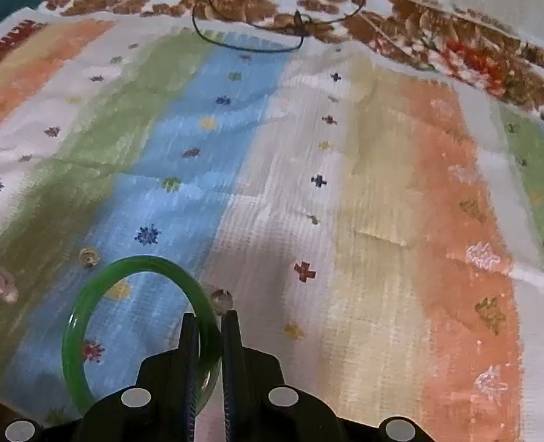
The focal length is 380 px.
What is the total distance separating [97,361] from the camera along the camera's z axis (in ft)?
0.773

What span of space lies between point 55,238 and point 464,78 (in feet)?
2.384

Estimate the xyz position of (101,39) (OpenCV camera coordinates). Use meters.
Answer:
(-0.289, -0.327, 0.556)

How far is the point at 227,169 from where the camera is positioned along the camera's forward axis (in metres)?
0.377

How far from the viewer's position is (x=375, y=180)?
1.302ft

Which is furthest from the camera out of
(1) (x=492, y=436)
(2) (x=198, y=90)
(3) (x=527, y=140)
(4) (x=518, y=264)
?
(3) (x=527, y=140)

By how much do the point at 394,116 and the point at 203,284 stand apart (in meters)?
0.360

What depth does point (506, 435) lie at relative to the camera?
232 millimetres

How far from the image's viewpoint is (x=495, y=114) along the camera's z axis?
1.845 ft

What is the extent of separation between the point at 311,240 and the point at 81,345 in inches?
9.34

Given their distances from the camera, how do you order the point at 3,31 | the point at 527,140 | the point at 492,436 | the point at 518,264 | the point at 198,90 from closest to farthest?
the point at 492,436, the point at 518,264, the point at 198,90, the point at 527,140, the point at 3,31

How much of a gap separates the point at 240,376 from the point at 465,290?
304 mm

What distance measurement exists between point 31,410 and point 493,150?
0.637 m

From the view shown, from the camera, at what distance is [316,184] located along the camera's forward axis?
378mm

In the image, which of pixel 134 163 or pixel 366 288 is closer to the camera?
pixel 366 288

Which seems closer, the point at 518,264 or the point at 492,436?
the point at 492,436

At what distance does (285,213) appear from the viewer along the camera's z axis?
0.348 m

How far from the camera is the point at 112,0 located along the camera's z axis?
2.200 feet

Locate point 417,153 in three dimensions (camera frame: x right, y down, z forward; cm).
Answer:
(18.5, -8.5, 44.4)

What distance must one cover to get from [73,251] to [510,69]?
2.839ft

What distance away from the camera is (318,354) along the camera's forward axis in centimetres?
26.2

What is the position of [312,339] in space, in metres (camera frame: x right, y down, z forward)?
(0.032, 0.088, 0.270)
